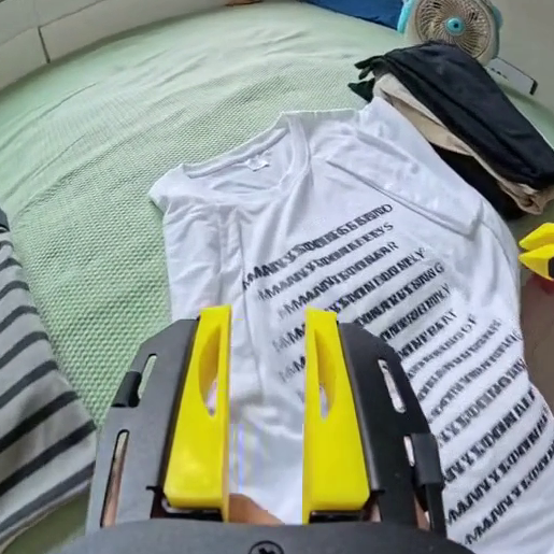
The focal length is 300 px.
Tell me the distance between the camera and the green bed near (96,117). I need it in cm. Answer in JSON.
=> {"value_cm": 60.1}
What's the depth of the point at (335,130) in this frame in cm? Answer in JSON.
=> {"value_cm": 53.2}
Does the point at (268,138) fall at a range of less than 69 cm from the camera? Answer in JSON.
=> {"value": true}
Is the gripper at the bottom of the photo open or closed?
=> The gripper is open.
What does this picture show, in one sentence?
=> It shows a black and yellow gripper held over a white printed t-shirt, with other clothes lying around it on a green surface.
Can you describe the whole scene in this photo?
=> A white t-shirt with rows of dark printed lettering lies on a green textured fabric surface. A striped piece of fabric is at the left, a stack of folded dark and beige clothes is at the upper right, and a small fan stands behind them. A gripper with yellow fingertips reaches in from the bottom.
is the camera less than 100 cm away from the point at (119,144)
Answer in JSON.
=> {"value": true}
